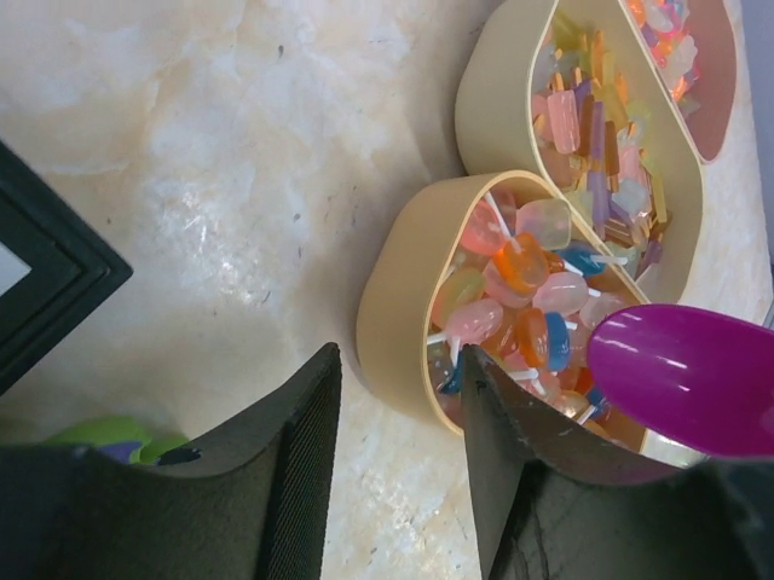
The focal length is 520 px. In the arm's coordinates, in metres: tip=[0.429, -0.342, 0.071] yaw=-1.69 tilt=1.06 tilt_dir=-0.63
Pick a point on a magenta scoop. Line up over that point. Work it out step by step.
Magenta scoop: at (744, 392)
Going straight down, the gripper lands at: (309, 343)
Error right in the picture ~ 0.150 m
Error up in the picture ~ -0.023 m
Picture right, in the arm's axes = (cos(yaw), sin(yaw)) = (cos(-1.69), sin(-1.69)) = (-0.119, -0.993)
Picture up, in the arm's axes = (-sin(yaw), cos(yaw)) = (0.993, -0.119)
Move = error right * picture right + error up * picture up = 0.150 * (-0.119, -0.993) + (-0.023) * (0.993, -0.119) = (-0.041, -0.146) m
Goal = tip + move = (0.429, -0.342) + (-0.041, -0.146) = (0.388, -0.488) m
Distance to move = sqrt((-0.041)**2 + (-0.146)**2) = 0.152 m
Lined up to begin with (within 0.02 m)? 0.152 >= 0.02, so no
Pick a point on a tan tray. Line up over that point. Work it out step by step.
Tan tray: at (497, 148)
Going straight down, the gripper lands at: (309, 343)
Error right in the picture ~ 0.067 m
Error up in the picture ~ 0.075 m
Picture right, in the arm's axes = (cos(yaw), sin(yaw)) = (cos(-1.69), sin(-1.69)) = (-0.119, -0.993)
Picture up, in the arm's axes = (-sin(yaw), cos(yaw)) = (0.993, -0.119)
Move = error right * picture right + error up * picture up = 0.067 * (-0.119, -0.993) + 0.075 * (0.993, -0.119) = (0.067, -0.075) m
Goal = tip + move = (0.429, -0.342) + (0.067, -0.075) = (0.496, -0.417) m
Distance to move = sqrt(0.067**2 + (-0.075)**2) = 0.101 m
Lined up to begin with (within 0.02 m)? 0.101 >= 0.02, so no
